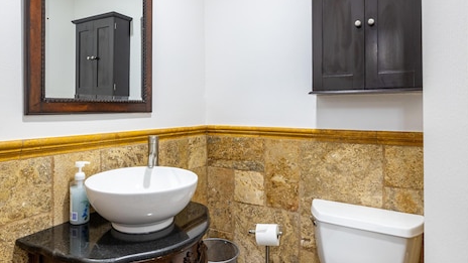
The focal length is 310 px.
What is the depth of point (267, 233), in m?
1.72
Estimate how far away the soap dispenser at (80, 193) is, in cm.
130.0
